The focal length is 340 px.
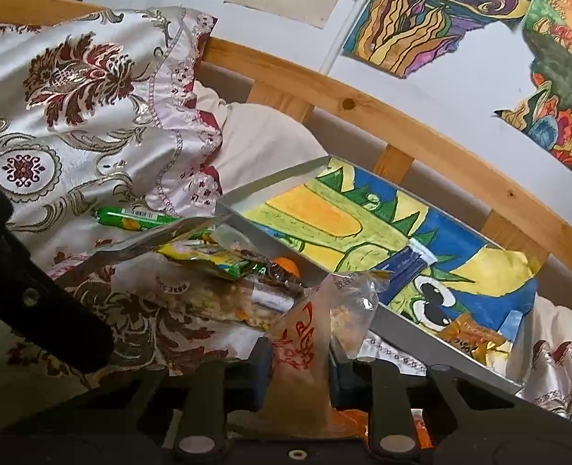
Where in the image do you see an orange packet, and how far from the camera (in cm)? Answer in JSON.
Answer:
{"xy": [468, 335], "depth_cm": 28.2}

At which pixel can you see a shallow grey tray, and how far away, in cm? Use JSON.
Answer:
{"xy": [404, 323], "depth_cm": 26.3}

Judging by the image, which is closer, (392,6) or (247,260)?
(247,260)

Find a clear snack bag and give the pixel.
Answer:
(317, 328)

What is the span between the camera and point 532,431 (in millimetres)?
46

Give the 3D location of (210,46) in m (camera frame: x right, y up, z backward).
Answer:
(-0.149, 0.367, -0.590)

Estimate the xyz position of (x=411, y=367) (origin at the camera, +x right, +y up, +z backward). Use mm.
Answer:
(103, -110, -254)

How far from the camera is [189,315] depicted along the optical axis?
23.3 cm

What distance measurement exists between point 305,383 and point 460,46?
581mm

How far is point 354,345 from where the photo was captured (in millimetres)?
126

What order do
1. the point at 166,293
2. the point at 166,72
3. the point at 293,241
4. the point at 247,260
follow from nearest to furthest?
1. the point at 166,293
2. the point at 247,260
3. the point at 293,241
4. the point at 166,72

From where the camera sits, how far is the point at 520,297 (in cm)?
34.2

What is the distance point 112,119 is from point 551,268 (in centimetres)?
66.4

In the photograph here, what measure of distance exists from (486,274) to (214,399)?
43.6 cm

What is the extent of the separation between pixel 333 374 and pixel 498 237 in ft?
1.467

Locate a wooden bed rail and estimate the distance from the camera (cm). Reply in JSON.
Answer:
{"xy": [386, 117], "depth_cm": 48.0}

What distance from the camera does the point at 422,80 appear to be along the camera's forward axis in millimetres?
504

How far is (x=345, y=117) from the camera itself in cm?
50.8

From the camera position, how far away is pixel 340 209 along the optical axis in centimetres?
45.5

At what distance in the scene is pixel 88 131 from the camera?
1.052ft

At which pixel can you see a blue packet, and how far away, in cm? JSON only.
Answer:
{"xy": [409, 266], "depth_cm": 36.4}

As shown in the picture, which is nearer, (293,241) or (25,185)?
(25,185)
